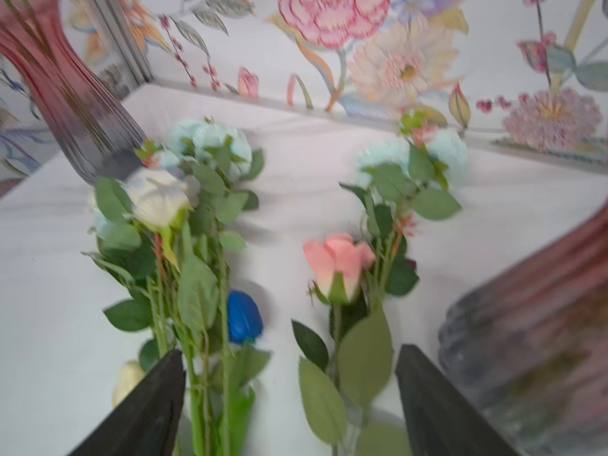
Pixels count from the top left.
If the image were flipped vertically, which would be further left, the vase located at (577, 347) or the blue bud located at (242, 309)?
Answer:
the blue bud
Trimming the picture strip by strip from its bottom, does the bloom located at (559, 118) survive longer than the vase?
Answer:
yes
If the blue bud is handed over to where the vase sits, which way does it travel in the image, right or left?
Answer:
right
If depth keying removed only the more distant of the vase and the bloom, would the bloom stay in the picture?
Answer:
no
